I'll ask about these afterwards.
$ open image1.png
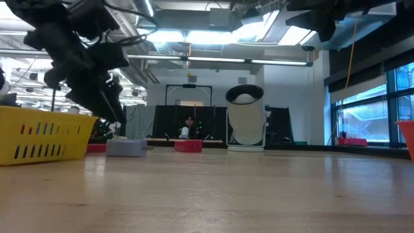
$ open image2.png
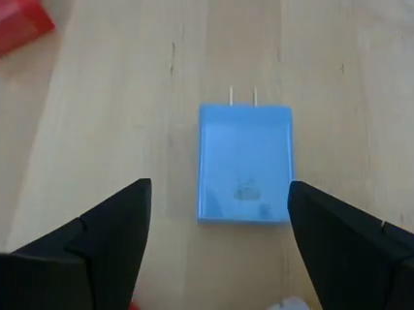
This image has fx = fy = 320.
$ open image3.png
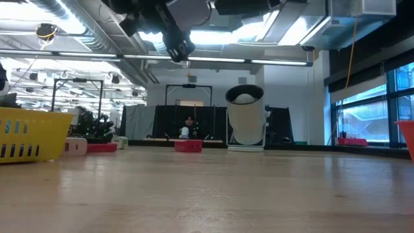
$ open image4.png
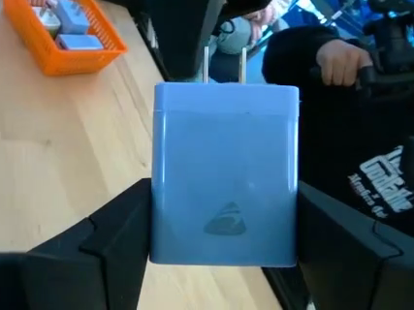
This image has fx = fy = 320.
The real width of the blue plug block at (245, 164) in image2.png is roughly 4.4 centimetres.
